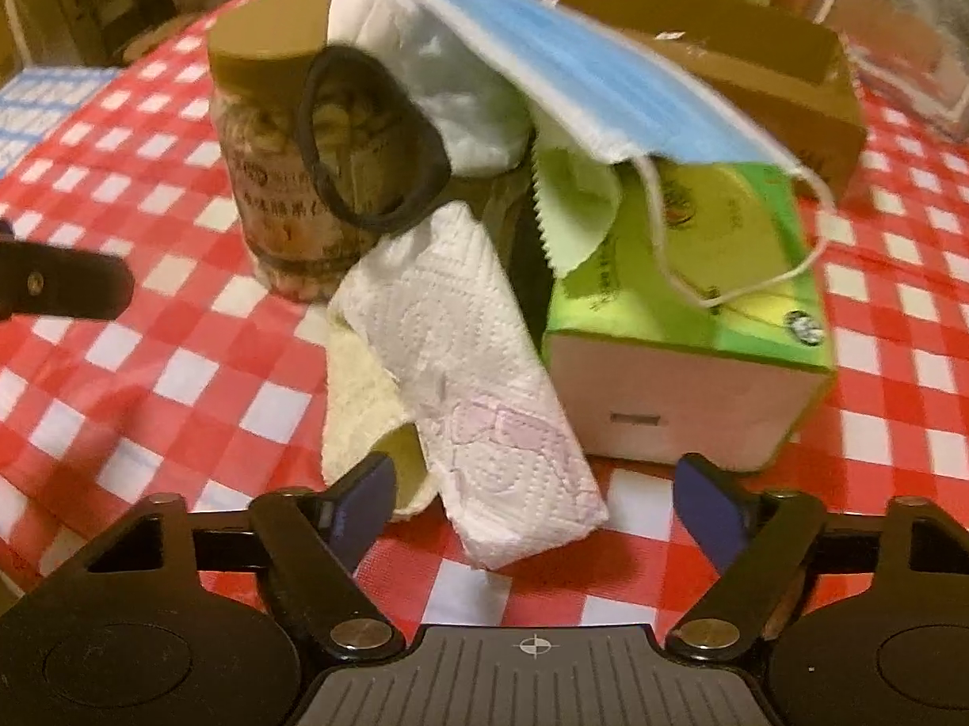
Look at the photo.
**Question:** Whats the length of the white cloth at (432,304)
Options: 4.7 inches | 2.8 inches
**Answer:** 4.7 inches

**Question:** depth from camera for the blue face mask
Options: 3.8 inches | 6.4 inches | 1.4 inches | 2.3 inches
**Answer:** 6.4 inches

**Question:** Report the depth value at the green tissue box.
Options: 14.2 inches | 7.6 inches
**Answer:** 7.6 inches

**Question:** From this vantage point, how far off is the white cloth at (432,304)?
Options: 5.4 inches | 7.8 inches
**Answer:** 7.8 inches

